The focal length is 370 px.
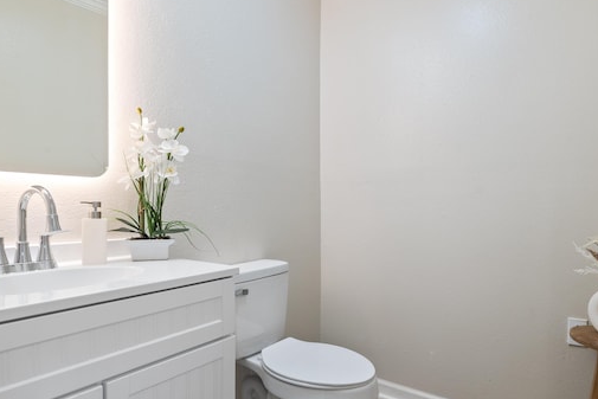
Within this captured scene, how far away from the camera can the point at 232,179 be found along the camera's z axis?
1712mm

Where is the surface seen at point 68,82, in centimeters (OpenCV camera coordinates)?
(-74, -38, 125)

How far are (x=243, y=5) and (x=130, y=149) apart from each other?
90 centimetres

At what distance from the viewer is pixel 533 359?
62.5 inches

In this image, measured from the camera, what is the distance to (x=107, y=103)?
132 cm

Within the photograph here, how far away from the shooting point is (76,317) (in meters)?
0.78

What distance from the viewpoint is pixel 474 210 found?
1736 millimetres

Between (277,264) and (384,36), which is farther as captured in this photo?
(384,36)

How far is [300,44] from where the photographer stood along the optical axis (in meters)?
2.11

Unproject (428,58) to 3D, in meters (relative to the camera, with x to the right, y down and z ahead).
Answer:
(0.67, -0.73, 1.87)

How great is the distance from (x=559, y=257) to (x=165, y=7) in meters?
1.93

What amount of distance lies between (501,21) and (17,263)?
6.79 ft

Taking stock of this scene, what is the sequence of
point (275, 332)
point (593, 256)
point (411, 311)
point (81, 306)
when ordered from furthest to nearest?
point (411, 311)
point (275, 332)
point (593, 256)
point (81, 306)

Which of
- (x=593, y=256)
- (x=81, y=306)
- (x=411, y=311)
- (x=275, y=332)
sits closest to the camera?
(x=81, y=306)

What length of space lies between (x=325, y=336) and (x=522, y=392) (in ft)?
3.49

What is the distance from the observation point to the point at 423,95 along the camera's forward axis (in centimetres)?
188

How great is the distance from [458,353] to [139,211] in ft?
5.23

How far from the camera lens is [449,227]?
181 centimetres

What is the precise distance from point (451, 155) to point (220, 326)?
1.35m

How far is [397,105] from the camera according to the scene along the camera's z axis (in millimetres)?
1962

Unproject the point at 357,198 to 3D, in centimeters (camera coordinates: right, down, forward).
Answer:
(34, -1, 211)

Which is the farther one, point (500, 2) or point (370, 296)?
point (370, 296)
